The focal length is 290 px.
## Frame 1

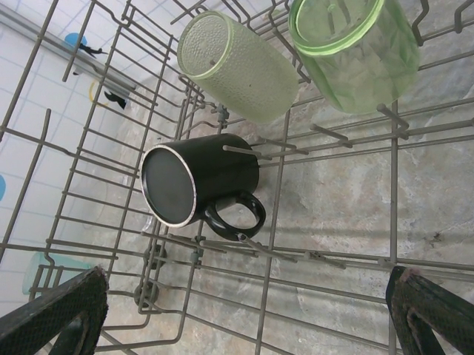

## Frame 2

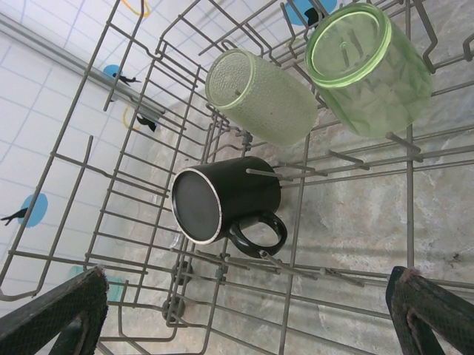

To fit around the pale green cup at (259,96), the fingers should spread 0.071 m.
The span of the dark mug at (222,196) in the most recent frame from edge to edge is 0.083 m.
